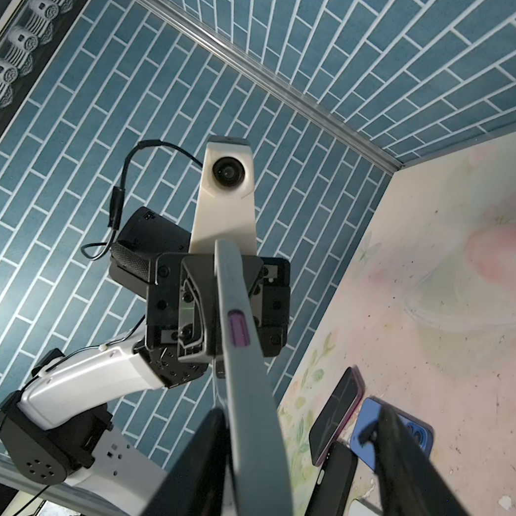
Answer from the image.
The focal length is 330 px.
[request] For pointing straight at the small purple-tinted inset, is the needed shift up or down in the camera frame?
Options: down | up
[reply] up
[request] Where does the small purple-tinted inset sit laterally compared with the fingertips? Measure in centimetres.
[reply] Left: 1.7cm.
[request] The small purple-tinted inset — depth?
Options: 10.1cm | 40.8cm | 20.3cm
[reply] 10.1cm
